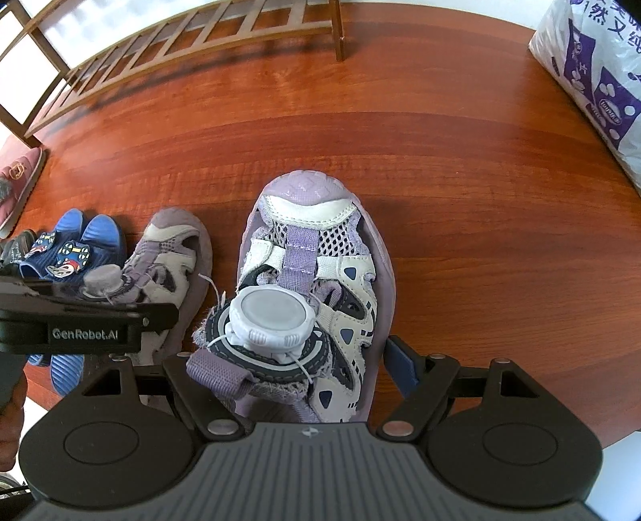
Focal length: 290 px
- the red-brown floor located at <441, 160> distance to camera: 25.2 cm
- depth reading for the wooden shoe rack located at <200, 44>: 30.4 cm
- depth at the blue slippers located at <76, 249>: 22.9 cm
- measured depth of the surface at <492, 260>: 21.6 cm
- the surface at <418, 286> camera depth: 22.0 cm
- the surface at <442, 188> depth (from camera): 24.3 cm
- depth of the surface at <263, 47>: 35.7 cm
